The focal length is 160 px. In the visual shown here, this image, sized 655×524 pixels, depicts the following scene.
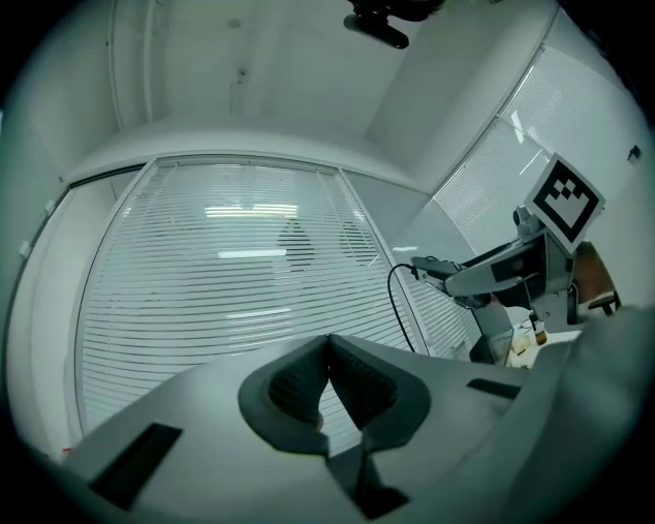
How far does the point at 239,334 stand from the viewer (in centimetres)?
40.3

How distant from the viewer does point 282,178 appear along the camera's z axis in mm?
876

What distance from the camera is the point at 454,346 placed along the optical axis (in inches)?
23.62

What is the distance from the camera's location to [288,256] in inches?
23.71

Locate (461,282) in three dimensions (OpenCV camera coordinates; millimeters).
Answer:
(145, 23, 139)

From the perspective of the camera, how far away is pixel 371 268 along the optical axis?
709 mm

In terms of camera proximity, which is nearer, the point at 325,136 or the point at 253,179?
the point at 253,179

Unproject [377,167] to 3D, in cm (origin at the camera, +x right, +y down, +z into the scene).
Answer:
(51.3, -96.5, 141.6)

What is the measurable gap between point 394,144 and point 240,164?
2352 mm

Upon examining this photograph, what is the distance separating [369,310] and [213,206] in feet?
2.691

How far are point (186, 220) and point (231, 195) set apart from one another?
249 mm

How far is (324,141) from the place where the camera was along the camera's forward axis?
1386 millimetres

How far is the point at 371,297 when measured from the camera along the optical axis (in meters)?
0.622

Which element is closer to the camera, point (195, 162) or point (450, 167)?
point (195, 162)

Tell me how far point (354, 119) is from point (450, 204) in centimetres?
191.1

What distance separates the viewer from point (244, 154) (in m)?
0.832

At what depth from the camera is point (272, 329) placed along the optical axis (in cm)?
44.5

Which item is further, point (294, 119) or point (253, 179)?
point (294, 119)

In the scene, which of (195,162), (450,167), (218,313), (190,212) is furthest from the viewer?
(450,167)

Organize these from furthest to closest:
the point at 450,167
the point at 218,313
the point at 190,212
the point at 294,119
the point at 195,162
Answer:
1. the point at 294,119
2. the point at 450,167
3. the point at 195,162
4. the point at 190,212
5. the point at 218,313

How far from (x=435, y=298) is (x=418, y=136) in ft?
7.511

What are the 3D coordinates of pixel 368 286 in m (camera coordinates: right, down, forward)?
(0.173, 0.106, 0.647)

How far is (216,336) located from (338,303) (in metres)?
0.412
